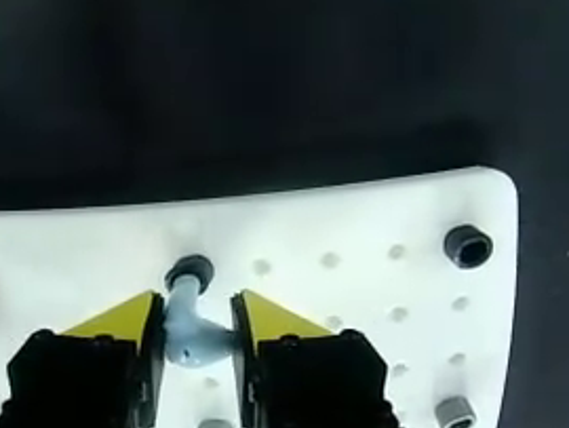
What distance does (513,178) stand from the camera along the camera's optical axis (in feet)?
0.42

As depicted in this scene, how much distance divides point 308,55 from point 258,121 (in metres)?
0.02

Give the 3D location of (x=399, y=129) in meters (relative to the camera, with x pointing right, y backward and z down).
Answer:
(0.034, -0.127, -0.024)

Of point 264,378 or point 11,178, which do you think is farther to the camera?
point 11,178

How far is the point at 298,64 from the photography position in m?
0.12

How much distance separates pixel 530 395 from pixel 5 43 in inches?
9.15

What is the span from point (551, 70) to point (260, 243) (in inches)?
4.25

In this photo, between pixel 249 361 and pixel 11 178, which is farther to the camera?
pixel 11 178

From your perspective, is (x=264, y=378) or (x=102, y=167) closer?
(x=264, y=378)

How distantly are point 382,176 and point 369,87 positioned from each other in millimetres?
26

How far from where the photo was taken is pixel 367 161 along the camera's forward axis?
12.8 centimetres

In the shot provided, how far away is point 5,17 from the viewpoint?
12.4cm

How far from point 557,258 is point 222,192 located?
0.12m

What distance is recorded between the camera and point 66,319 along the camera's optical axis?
0.13 metres

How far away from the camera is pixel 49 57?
12.6 cm

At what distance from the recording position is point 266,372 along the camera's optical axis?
0.08 metres

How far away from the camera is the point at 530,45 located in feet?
0.40

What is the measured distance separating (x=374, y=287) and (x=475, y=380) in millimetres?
52

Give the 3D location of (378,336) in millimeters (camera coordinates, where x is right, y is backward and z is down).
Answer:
(29, -130, 37)

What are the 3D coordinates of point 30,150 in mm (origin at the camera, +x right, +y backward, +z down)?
(-85, -132, -19)

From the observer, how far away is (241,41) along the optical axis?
0.405 feet
